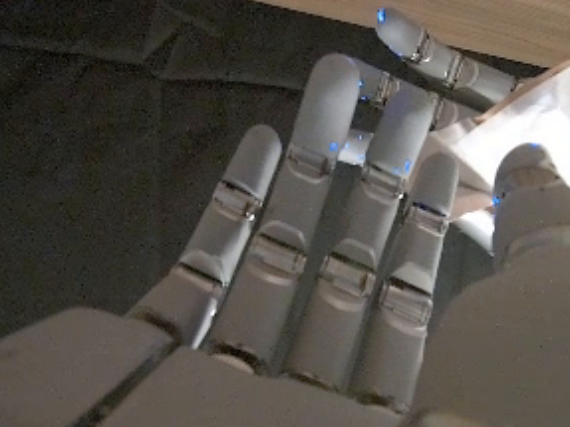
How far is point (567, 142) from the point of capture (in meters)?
0.133

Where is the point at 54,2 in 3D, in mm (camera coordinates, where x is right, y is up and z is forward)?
(-295, 247, 663)

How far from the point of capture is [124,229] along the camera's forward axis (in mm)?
686

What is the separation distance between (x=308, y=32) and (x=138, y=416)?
0.682 metres

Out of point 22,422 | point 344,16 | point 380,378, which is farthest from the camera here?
point 344,16

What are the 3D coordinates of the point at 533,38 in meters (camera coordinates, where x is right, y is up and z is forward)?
(0.330, 0.211, 0.583)

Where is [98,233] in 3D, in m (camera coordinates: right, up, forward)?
(-0.267, -0.032, 0.685)

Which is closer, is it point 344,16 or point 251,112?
point 344,16

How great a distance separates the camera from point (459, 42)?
0.644m

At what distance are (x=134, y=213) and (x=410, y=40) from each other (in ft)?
1.782

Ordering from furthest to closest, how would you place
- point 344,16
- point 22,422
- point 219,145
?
1. point 219,145
2. point 344,16
3. point 22,422

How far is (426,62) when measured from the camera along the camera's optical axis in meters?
0.238

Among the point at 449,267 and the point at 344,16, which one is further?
the point at 449,267

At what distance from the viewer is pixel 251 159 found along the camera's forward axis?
0.145m

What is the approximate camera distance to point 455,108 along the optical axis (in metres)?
0.243

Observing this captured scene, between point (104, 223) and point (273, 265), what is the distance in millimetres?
623

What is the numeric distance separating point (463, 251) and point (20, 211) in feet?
2.187

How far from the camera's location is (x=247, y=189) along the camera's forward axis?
14.1cm

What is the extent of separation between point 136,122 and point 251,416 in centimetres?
66.3

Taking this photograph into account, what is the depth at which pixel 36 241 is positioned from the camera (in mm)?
681

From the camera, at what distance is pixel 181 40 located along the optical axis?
678 mm

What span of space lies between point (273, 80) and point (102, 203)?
29.8 centimetres
